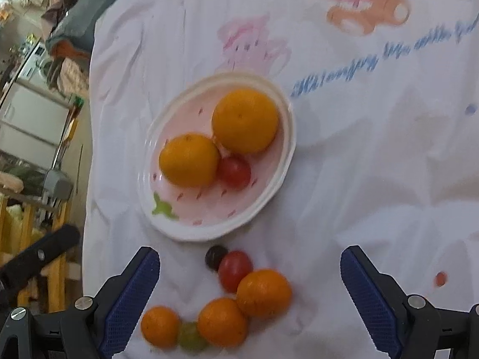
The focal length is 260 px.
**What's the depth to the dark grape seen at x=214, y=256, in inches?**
Close to 9 inches.

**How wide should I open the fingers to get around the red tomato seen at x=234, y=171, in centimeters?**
It's about 3 centimeters across.

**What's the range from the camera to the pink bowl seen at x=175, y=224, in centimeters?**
I'd estimate 26 centimeters.

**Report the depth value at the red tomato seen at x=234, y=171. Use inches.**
About 10 inches from the camera.

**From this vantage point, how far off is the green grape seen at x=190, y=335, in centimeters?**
Its depth is about 20 centimeters.

